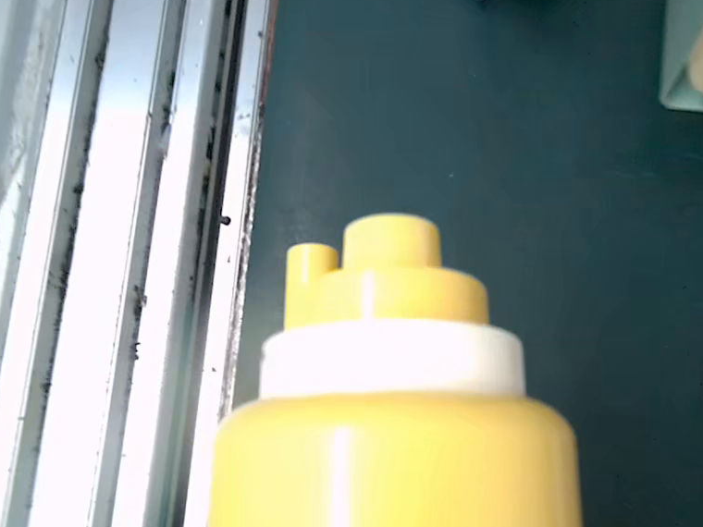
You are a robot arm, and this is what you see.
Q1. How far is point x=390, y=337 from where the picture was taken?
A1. ~77 mm

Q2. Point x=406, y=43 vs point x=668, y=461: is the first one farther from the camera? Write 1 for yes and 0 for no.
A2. 1

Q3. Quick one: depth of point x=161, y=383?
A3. ~216 mm

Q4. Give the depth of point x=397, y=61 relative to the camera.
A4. ~237 mm

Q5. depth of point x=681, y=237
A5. ~208 mm

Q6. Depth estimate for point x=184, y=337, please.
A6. ~220 mm

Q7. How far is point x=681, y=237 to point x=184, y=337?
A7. ~174 mm

